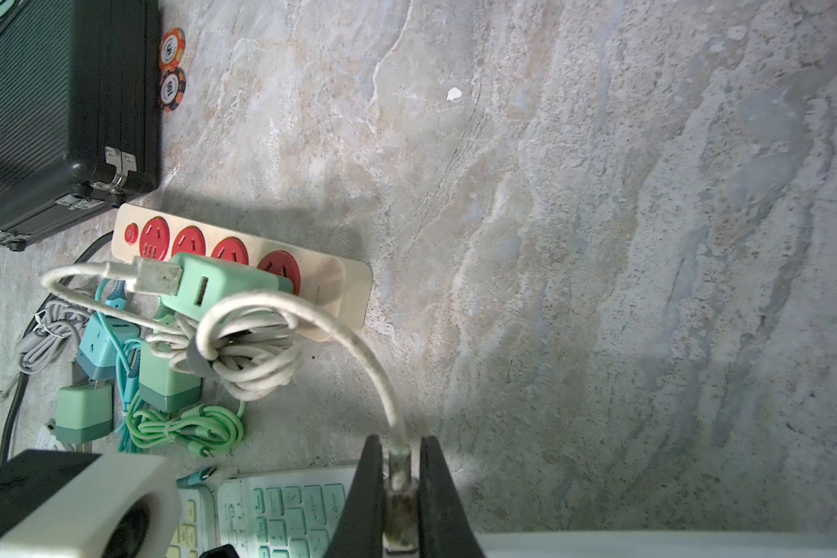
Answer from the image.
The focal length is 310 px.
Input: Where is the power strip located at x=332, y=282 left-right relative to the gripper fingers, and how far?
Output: left by 0.038 m
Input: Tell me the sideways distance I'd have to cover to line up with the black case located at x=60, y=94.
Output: left by 0.289 m
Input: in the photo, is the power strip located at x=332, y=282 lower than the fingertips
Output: no
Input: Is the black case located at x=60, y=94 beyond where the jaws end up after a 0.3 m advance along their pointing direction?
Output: no
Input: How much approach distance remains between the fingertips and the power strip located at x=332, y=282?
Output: approximately 0.093 m
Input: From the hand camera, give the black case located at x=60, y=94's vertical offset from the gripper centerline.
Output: up by 0.098 m
